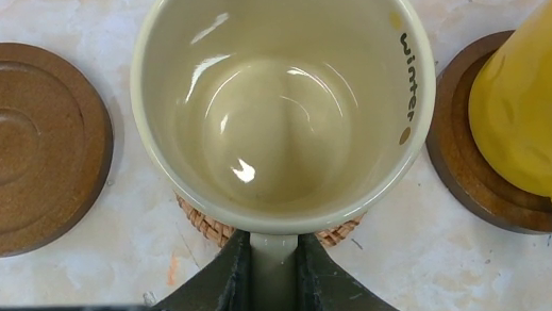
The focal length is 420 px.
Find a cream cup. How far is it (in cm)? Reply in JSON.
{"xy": [279, 86], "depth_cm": 14.0}
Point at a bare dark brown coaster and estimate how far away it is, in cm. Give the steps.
Location: (13, 150)
Endpoints: (20, 44), (20, 252)
Apparent span = 252 - 44 = 208 px
Physical span: about 10.7 cm
Depth = focal length * physical span / apparent span = 420 * 10.7 / 208 = 21.6 cm
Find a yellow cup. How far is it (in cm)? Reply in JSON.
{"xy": [539, 97], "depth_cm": 15.5}
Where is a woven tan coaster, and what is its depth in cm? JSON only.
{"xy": [206, 227], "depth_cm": 20.4}
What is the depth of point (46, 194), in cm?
20.0
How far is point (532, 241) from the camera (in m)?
0.210
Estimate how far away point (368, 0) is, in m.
0.111
